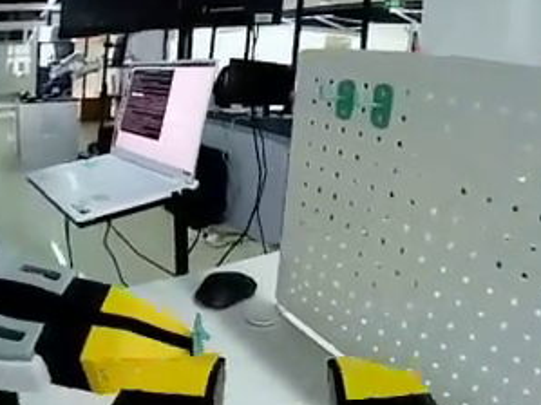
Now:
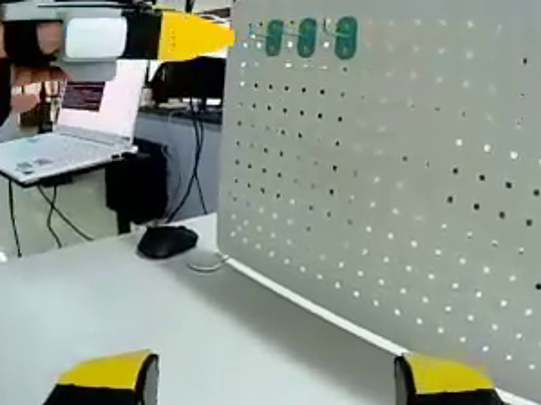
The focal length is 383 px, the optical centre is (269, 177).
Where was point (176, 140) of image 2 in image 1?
[236, 148]
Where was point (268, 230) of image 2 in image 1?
[328, 295]
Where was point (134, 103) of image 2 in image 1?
[196, 137]
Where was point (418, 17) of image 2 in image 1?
[505, 104]
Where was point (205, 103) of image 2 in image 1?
[266, 111]
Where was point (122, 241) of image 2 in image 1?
[179, 284]
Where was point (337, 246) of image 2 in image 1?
[396, 325]
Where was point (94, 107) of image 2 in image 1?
[154, 135]
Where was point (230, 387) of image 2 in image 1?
out of view
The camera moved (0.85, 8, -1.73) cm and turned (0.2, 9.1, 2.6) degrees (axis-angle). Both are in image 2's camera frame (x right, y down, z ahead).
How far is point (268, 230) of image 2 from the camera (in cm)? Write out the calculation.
Same point in image 1: (328, 295)
Lens distortion: too large to triangulate
Estimated depth ≈ 48.0 cm
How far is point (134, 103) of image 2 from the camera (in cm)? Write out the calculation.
Same point in image 1: (196, 137)
Lens distortion: too large to triangulate
Estimated depth ≈ 70.8 cm
